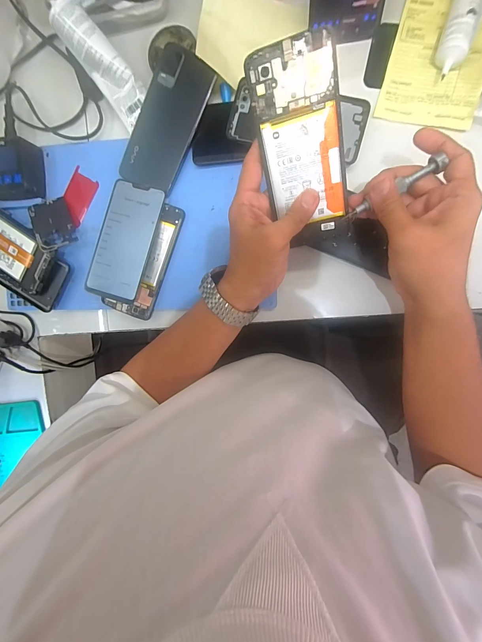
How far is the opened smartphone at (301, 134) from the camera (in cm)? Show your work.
Edge pixels: (287, 37), (317, 238)
True span across the view ≈ 18.8 cm
Span in the image = √((317 − 287)² + (238 − 37)²) = 203 px
Focal length ≈ 290 px
Depth = focal length × true span / span in the image = 290 × 18.8 / 203 = 26.9 cm
